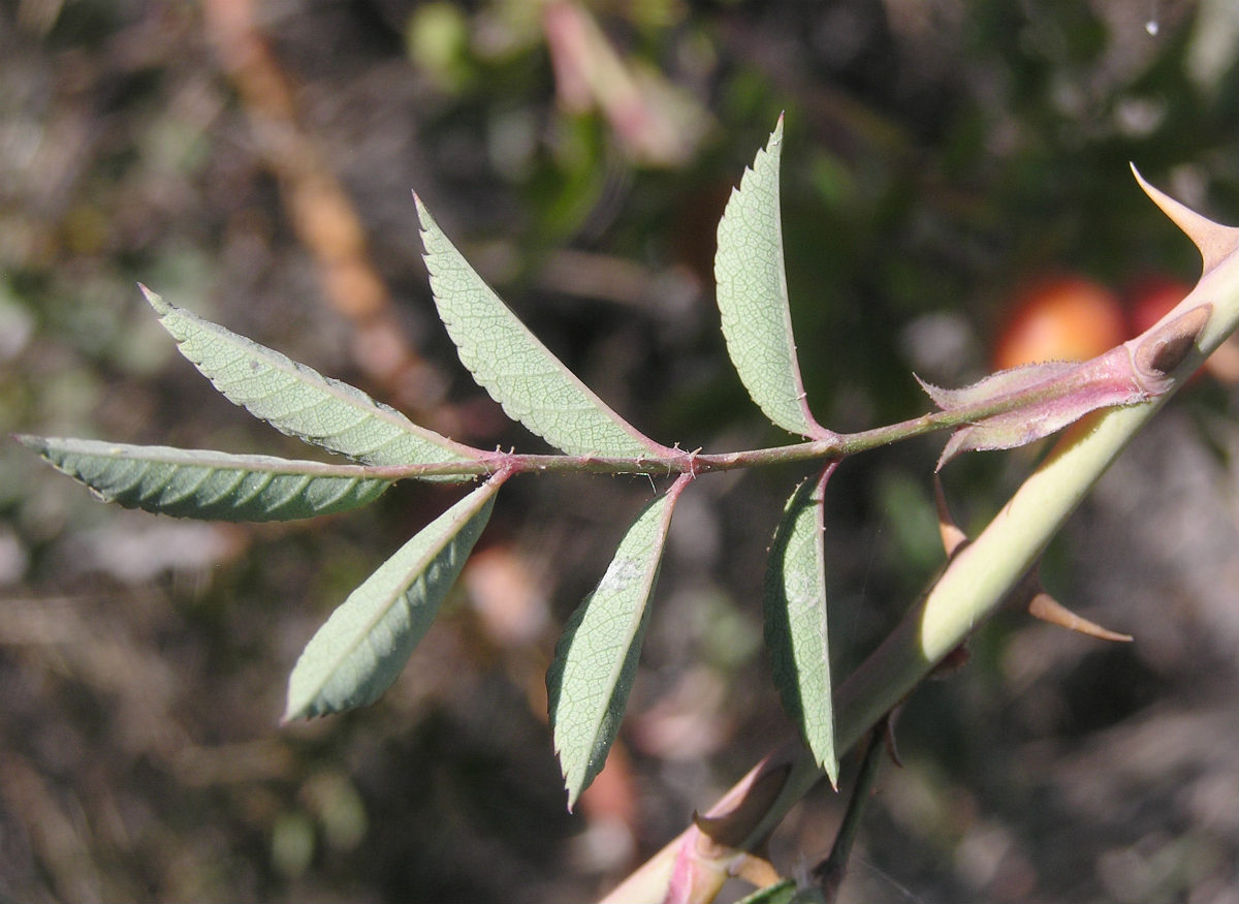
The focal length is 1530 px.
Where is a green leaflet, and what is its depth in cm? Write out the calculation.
Location: (207, 481)
Edges: (18, 437), (389, 485)
Size in pixels = √((389 - 18)² + (485 - 437)²) = 374 px
True size ≈ 2.0 cm
Distance from the camera = focal length × true size / size in pixels = 1530 × 2.0 / 374 = 8.2 cm
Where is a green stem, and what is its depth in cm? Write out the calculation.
Location: (719, 460)
Edges: (367, 475), (1060, 391)
Size in pixels = √((1060 - 367)² + (475 - 391)²) = 698 px
True size ≈ 4.0 cm
Distance from the camera = focal length × true size / size in pixels = 1530 × 4.0 / 698 = 8.8 cm
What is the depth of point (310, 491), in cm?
8.3
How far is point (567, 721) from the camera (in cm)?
8.3
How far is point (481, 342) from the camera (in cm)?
8.9
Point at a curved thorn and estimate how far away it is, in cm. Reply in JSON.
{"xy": [1070, 619], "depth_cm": 9.4}
